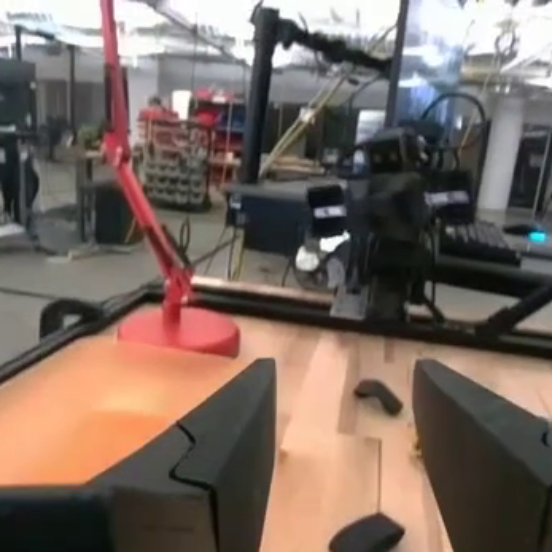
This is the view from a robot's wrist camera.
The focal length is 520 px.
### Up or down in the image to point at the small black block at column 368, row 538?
down

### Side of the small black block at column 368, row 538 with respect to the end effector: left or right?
right

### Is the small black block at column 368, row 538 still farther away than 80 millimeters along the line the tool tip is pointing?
Yep

